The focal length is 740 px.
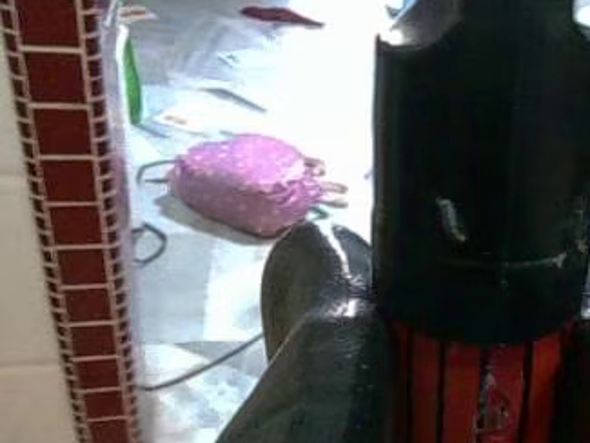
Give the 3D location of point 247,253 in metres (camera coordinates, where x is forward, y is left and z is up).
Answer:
(1.468, 0.087, -0.063)

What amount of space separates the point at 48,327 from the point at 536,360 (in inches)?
31.71

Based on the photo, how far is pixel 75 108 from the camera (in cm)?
68.5

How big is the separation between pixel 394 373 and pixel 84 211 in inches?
27.55

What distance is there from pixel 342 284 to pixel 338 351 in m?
0.013

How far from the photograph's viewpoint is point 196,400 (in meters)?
1.147

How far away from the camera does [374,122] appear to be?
70 millimetres

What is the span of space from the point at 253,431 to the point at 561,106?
3.9 cm

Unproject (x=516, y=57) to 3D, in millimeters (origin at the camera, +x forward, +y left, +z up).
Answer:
(61, -19, 14)

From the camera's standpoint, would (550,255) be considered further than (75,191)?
No

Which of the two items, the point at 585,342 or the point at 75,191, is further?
the point at 75,191

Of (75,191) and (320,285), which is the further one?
(75,191)

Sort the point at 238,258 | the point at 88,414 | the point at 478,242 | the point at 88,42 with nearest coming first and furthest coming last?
the point at 478,242 → the point at 88,42 → the point at 88,414 → the point at 238,258

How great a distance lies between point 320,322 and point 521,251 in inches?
0.84

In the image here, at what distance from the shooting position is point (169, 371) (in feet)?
3.928

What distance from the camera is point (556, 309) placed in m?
0.070

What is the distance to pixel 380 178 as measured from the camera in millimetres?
72

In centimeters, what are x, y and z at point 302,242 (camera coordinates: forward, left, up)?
(9.5, -0.1, -0.3)

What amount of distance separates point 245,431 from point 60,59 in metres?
0.640

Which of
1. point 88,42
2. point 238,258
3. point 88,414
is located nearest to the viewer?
point 88,42

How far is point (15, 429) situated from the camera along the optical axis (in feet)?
2.952

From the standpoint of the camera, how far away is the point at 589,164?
6.6 centimetres

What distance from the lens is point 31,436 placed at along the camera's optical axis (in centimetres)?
90.7
